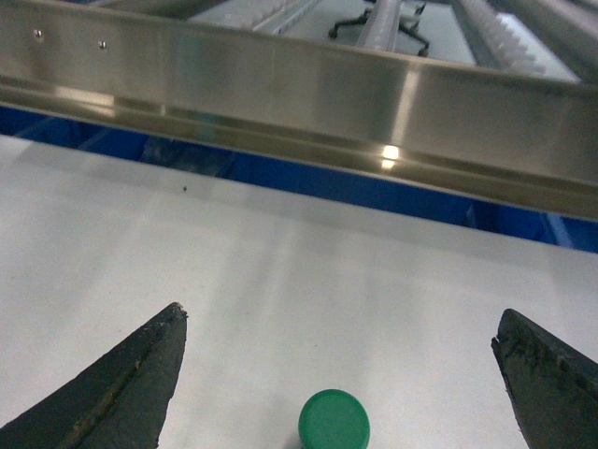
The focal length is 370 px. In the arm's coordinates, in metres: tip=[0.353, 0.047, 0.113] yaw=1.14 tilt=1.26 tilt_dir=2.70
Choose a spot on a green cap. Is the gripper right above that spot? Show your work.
Green cap: at (334, 419)
Going straight down, the gripper lands at: (312, 431)
Gap right in the picture ≈ 0.010 m
Gap up in the picture ≈ 0.006 m
Picture right, in the arm's axes = (cos(yaw), sin(yaw)) = (cos(1.14), sin(1.14)) = (0.418, 0.909)
Picture up, in the arm's axes = (-sin(yaw), cos(yaw)) = (-0.909, 0.418)
Move = gap right × picture right + gap up × picture up = 0.010 × (0.418, 0.909) + 0.006 × (-0.909, 0.418) = (-0.001, 0.012) m
Goal = tip + move = (0.353, 0.047) + (-0.001, 0.012) = (0.352, 0.059) m
Length of the move = √((-0.001)² + 0.012²) = 0.012 m
Lined up (within 0.02 m)? 0.012 < 0.02, so yes
